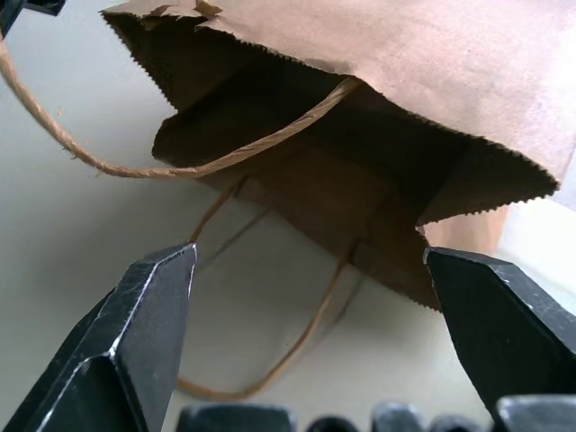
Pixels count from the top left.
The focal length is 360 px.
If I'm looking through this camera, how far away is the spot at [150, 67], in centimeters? Maybe 16.8 centimeters.
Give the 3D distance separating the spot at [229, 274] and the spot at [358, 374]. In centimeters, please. About 7.5 centimeters, straight-line.
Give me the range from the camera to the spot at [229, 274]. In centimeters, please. Estimated at 17.7 centimeters.
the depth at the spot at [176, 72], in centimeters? Depth: 17.3 centimeters.
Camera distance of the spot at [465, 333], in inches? 3.3 inches or so.
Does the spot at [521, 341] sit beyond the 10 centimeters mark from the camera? No
